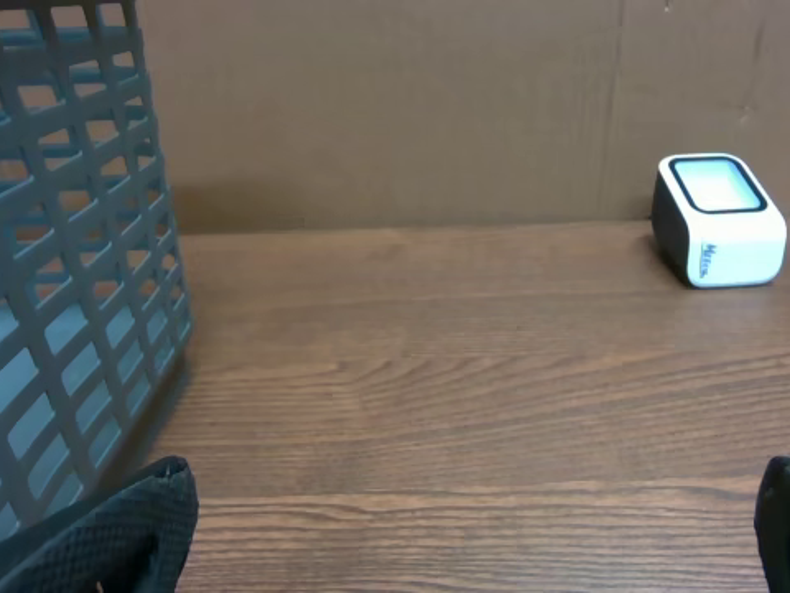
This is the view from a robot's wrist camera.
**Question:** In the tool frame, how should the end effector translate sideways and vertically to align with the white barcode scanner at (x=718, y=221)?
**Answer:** Right by 0.22 m; down by 0.07 m

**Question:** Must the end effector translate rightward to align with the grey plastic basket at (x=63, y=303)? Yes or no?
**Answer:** No

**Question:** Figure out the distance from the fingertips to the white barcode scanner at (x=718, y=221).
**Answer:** 0.44 m

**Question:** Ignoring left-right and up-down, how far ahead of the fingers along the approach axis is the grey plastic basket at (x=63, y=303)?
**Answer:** 0.13 m

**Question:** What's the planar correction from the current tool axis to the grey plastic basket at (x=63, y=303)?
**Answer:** Left by 0.17 m; down by 0.03 m

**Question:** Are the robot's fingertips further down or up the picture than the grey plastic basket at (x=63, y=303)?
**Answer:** Down

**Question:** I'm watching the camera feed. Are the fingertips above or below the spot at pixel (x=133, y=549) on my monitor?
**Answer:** Above

